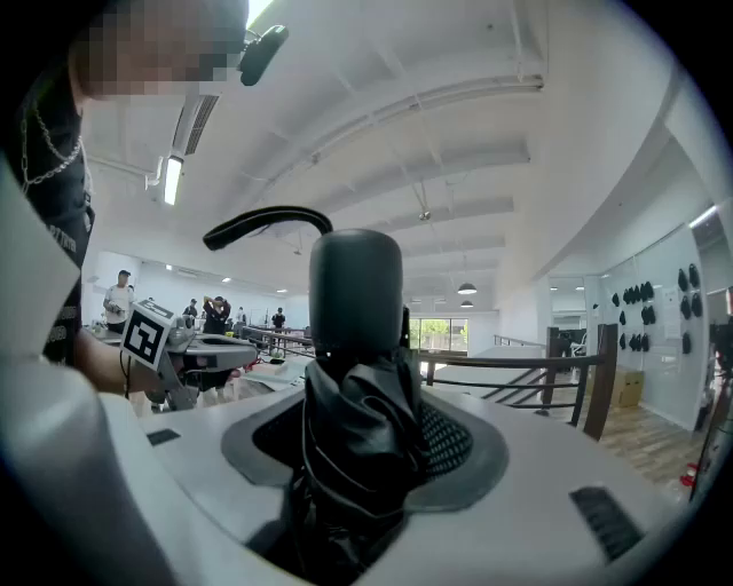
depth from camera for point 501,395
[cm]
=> 201.5 centimetres.
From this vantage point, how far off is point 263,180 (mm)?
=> 2137 millimetres.
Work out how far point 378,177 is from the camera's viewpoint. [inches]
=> 98.4 inches.
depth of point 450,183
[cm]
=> 212.3 centimetres.
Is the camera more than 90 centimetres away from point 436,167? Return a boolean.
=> True
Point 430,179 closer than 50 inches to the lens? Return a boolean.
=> False
